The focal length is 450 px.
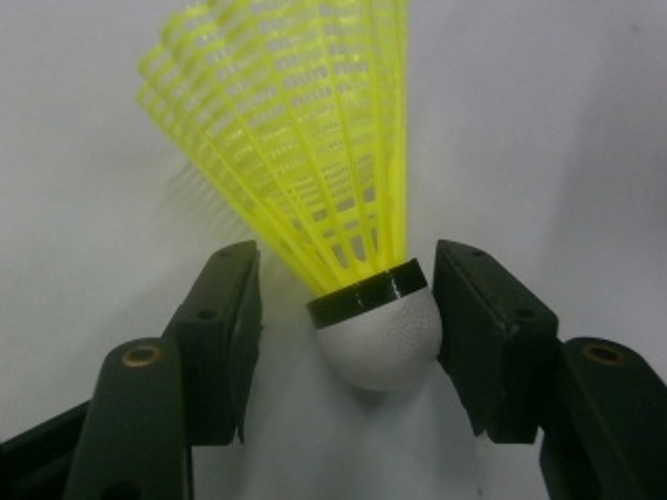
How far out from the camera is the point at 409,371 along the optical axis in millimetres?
82

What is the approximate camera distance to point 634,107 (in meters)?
0.181

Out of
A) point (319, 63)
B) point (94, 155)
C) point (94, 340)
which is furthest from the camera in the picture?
point (94, 155)

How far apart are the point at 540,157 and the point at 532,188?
15mm

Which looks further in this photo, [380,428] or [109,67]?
[109,67]

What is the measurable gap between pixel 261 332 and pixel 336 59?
6.3cm

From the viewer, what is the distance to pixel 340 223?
8.1 cm

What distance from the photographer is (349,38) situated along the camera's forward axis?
7.7 cm

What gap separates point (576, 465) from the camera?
0.213 feet

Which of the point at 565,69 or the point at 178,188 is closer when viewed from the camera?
the point at 178,188

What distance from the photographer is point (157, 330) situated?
0.104 metres

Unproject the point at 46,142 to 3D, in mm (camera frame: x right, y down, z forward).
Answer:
(-80, -30, 121)

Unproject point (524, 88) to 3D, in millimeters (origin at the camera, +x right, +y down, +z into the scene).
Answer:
(71, -60, 173)

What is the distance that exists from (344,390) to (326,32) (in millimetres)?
76

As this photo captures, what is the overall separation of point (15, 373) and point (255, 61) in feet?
0.272

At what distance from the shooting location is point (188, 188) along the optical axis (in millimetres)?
124

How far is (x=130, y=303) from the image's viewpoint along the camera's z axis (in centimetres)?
10.5

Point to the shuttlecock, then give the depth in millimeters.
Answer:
(334, 178), 80 millimeters
